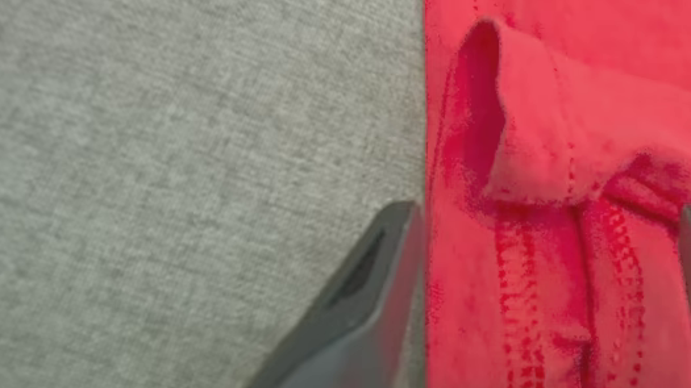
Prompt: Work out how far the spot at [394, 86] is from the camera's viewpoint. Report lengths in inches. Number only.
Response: 5.2

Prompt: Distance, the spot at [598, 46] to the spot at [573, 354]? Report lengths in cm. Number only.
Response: 7.3

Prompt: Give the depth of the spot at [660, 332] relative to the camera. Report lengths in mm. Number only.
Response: 105

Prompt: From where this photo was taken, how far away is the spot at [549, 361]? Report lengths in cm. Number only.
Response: 10.8

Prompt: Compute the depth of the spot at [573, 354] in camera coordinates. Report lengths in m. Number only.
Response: 0.110

